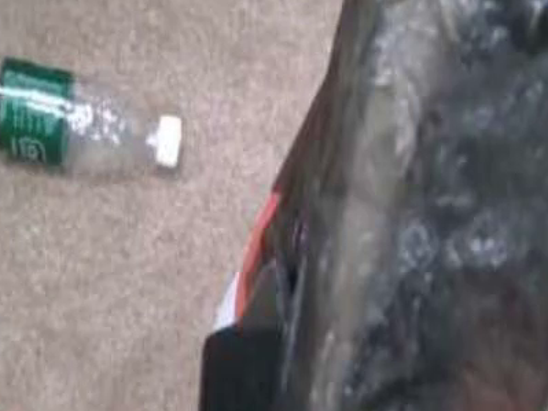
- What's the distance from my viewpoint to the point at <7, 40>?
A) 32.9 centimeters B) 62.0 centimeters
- B) 62.0 centimeters
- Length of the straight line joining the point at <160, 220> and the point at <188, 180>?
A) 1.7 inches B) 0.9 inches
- A) 1.7 inches
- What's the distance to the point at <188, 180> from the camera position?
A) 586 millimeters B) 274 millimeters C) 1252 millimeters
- A) 586 millimeters
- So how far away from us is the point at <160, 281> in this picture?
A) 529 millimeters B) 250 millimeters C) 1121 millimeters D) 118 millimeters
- A) 529 millimeters
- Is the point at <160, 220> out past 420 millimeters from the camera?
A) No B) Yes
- B) Yes
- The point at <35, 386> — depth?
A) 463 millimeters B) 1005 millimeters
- A) 463 millimeters
